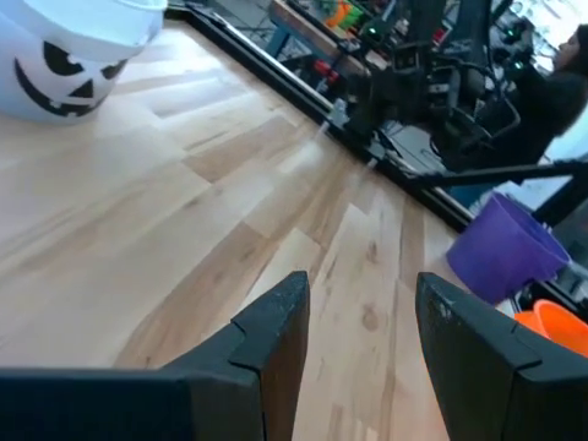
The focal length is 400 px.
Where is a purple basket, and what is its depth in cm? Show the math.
Location: (506, 252)
Opposite edges: (469, 224), (532, 281)
Span in the image = sqrt((532 - 469)^2 + (281 - 224)^2) = 85 px
True span: about 11.5 cm
Depth = focal length * true span / span in the image = 400 * 11.5 / 85 = 54.1 cm
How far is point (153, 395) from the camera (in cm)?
3.5
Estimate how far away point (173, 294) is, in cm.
26.5
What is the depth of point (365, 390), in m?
0.307
